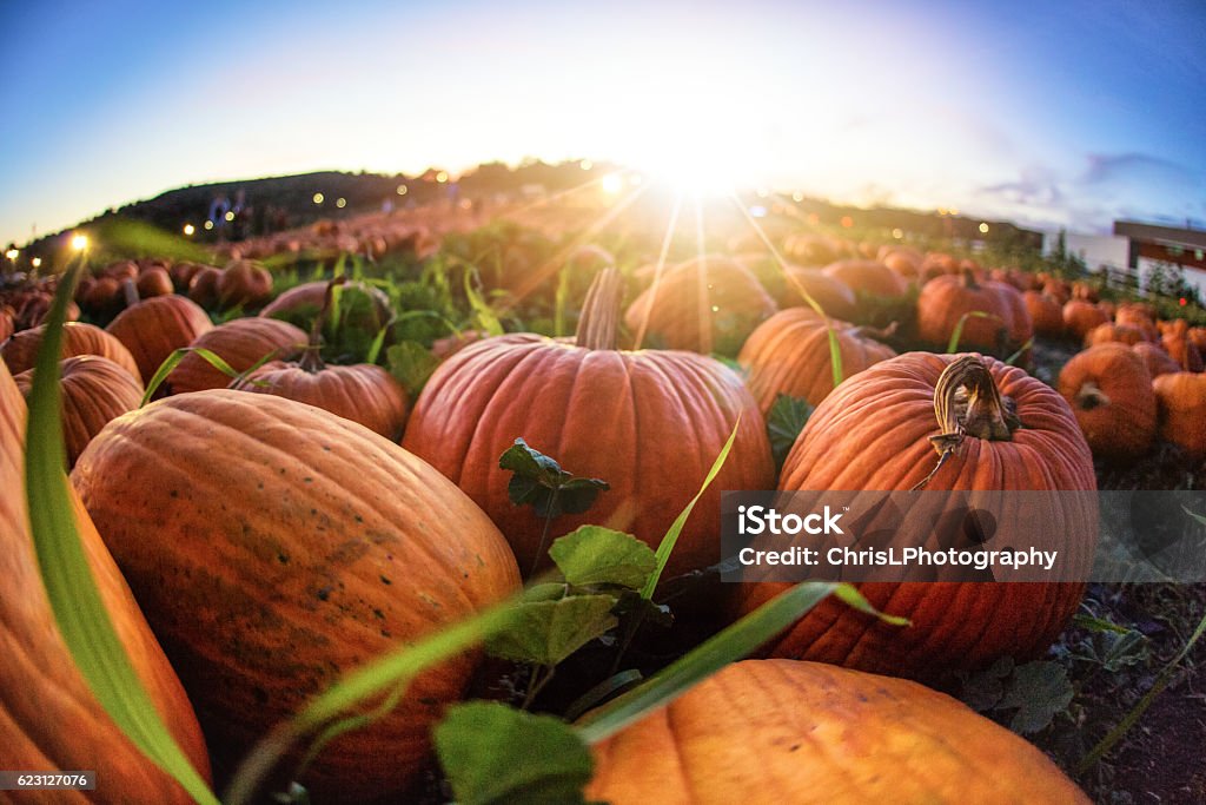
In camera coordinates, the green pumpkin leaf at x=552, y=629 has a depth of 26.4 inches.
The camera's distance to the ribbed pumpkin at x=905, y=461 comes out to 35.4 inches.
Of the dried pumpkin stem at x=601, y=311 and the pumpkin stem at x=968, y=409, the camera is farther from the dried pumpkin stem.
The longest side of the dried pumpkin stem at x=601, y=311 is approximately 4.2 inches.
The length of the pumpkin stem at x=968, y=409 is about 5.2 inches.
